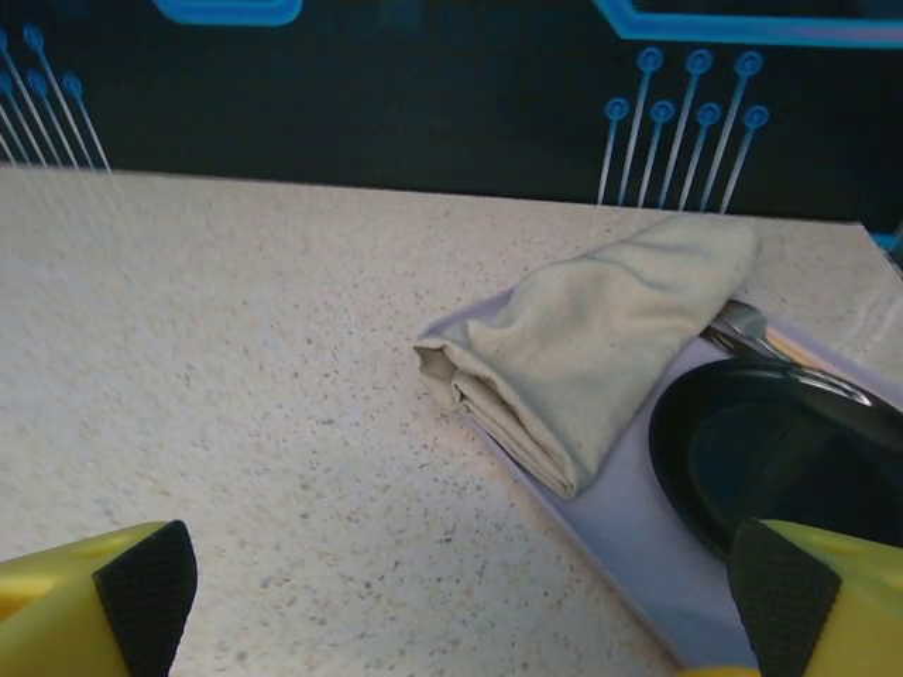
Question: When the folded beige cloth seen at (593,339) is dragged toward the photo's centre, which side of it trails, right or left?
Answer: right

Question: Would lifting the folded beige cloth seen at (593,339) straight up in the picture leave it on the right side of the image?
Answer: yes

